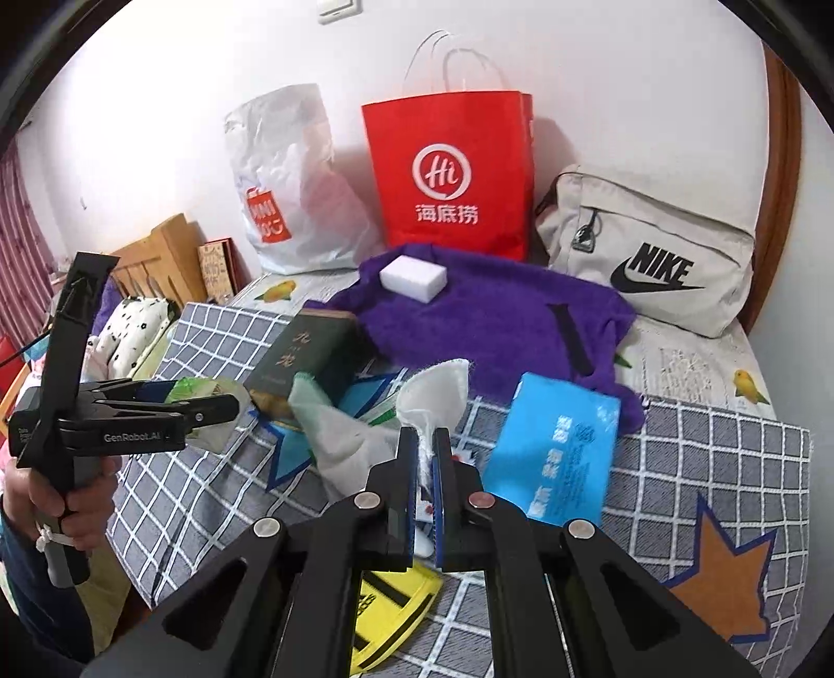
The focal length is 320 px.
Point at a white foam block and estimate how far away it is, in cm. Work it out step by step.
Pixel: (415, 277)
Edges: (383, 268), (443, 288)
Apparent span = sqrt((443 - 383)**2 + (288 - 268)**2) = 63 px
Actual span ~ 9.0 cm
Depth = focal length * actual span / apparent span = 320 * 9.0 / 63 = 45.7 cm
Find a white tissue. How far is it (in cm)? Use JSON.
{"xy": [433, 386], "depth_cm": 14.5}
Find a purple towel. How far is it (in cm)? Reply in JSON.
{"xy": [495, 318], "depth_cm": 38.9}
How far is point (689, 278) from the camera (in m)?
0.30
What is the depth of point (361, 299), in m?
0.42
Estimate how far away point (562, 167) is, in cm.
43.1
